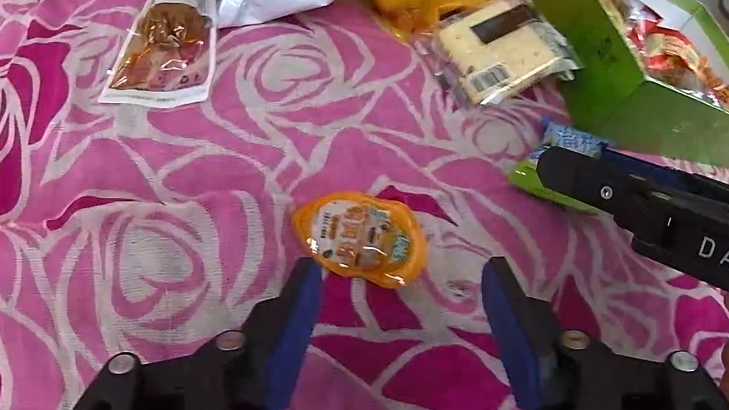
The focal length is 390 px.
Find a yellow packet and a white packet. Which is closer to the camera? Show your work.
Yellow packet: at (360, 235), depth ~ 13.8 cm
White packet: at (171, 73), depth ~ 16.7 cm
Depths: 13.8 < 16.7
Closer to the camera: yellow packet
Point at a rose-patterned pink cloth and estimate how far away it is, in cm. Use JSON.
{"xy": [178, 235], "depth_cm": 12.8}
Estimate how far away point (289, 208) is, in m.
0.15
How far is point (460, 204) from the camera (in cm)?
17.5
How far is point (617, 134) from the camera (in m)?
0.23
